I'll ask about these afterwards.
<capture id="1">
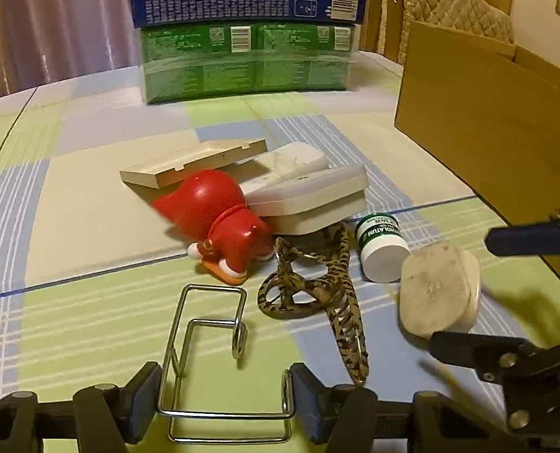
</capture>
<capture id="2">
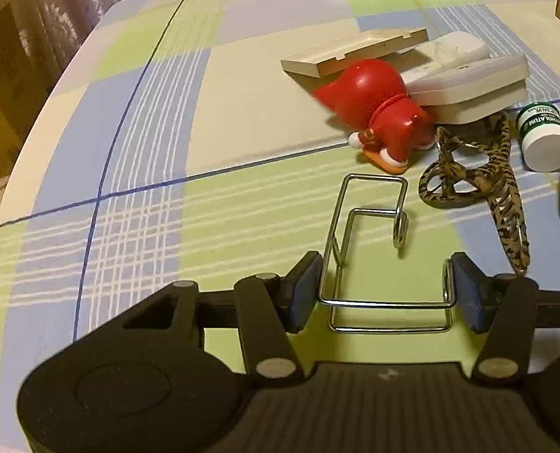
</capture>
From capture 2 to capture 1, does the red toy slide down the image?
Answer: yes
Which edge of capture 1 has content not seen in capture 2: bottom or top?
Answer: top
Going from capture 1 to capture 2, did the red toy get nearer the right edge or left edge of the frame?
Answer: right edge
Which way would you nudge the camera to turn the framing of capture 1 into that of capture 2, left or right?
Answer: left
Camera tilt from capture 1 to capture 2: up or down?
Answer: down
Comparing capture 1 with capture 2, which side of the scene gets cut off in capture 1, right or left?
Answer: left
